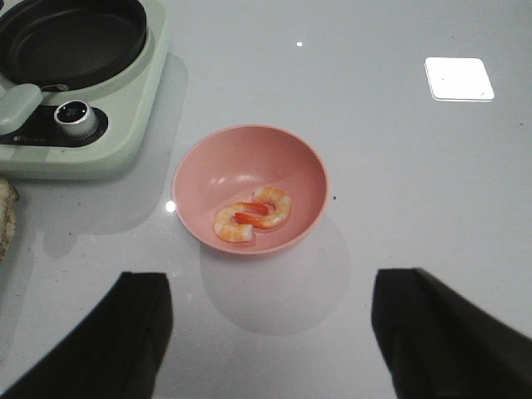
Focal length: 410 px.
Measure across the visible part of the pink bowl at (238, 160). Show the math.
True size ≈ 13.4 cm
Opposite edges: (172, 189), (327, 189)
Size in the image = 327 - 172 = 155 px
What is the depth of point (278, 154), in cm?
40.0
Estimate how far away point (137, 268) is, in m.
0.38
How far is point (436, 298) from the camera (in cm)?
9.1
